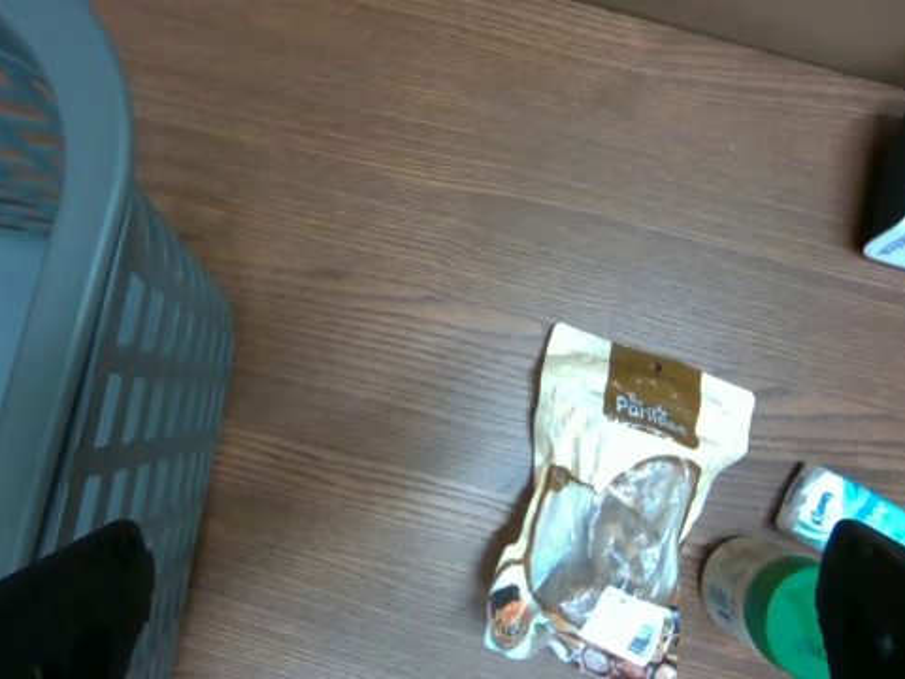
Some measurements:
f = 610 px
If only the printed barcode seen at (641,642) can be moved, which way, right or left, should it go in the camera image to line up with the gripper? left
Moving sideways, through which edge could the printed barcode seen at (641,642) leave the frame only after the longer trip: right or left? left
